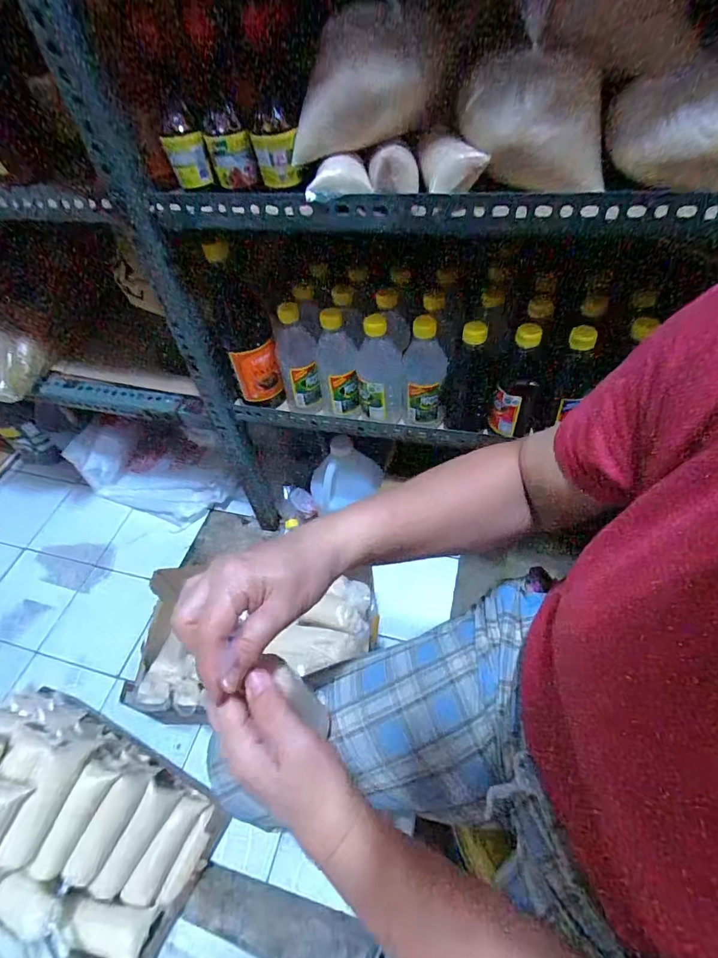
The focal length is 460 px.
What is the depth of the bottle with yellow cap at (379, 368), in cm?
64.1
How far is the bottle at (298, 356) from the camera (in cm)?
67.5
